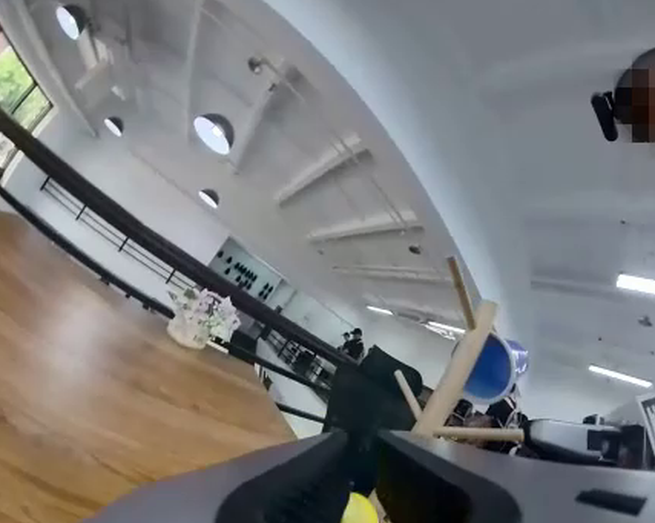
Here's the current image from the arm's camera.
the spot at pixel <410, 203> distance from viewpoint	1.67 m
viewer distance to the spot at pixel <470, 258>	1.81 m
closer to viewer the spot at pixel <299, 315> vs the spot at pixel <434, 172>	the spot at pixel <434, 172>
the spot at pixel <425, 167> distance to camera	1.49 m
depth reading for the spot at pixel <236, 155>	5.46 m
